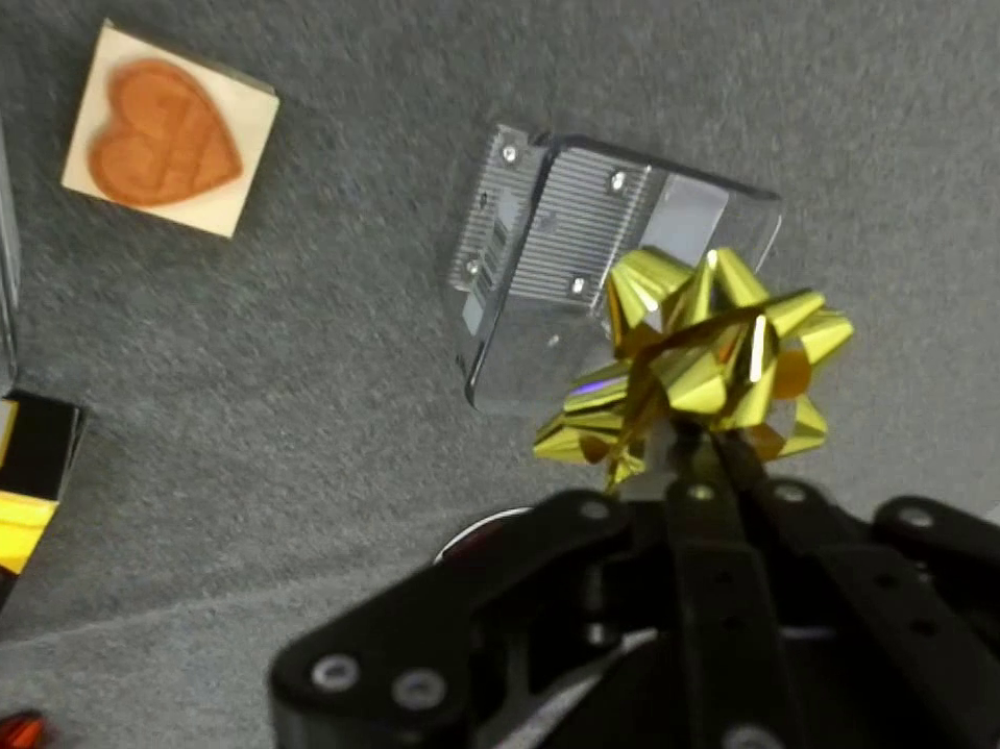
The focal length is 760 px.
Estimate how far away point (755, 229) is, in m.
0.366
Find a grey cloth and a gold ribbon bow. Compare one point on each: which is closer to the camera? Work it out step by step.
Grey cloth: pixel (989, 139), depth ~ 40.8 cm
Gold ribbon bow: pixel (724, 345), depth ~ 15.4 cm
Comparison: 15.4 < 40.8
Closer: gold ribbon bow
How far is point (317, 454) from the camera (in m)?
0.353
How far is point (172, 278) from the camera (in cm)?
28.3
